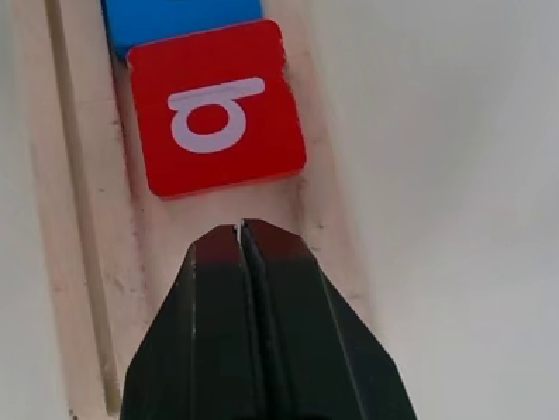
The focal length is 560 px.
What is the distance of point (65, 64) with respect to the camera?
0.11 m

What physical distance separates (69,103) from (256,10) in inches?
1.68

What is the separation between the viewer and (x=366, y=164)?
0.12m

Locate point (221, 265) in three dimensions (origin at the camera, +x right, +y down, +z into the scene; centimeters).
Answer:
(-0.8, 0.8, 7.7)

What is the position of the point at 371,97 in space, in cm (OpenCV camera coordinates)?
(2.0, -2.5, 12.4)

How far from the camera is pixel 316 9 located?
12.4 centimetres

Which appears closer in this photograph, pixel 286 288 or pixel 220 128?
pixel 286 288

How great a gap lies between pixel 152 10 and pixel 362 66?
0.154ft

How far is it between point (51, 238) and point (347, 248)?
0.06m

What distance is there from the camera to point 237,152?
0.11 metres

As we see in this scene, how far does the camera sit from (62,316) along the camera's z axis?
0.338 ft

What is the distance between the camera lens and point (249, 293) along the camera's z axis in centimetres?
7.3

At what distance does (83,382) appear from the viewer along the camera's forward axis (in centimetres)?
10.2

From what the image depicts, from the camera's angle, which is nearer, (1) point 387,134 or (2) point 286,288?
(2) point 286,288

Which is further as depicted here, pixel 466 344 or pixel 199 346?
pixel 466 344

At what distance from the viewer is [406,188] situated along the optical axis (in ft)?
0.40

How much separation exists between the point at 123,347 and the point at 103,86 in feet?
0.17

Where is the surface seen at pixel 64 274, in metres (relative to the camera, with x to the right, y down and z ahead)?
(-0.042, 0.012, 0.104)

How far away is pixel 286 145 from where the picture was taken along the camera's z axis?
4.30 inches

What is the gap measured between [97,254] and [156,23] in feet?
0.16

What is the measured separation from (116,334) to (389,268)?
0.06 m
